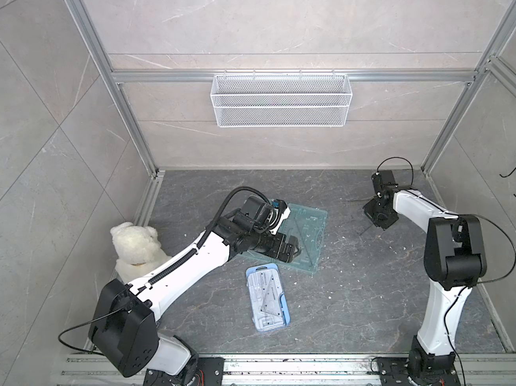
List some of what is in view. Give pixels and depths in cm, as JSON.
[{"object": "white wire mesh basket", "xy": [313, 103], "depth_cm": 90.0}, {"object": "blue geometry set case", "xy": [270, 307], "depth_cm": 84.9}]
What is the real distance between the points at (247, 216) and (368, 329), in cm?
51.3
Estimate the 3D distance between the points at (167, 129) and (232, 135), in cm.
24.8
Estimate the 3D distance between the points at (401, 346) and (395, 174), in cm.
67.6
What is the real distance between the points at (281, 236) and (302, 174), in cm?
54.4
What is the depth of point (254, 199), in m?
0.637
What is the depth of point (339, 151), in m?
1.202
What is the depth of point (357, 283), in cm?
91.6
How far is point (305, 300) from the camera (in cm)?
87.9
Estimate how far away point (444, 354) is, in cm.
63.8
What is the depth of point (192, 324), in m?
0.836
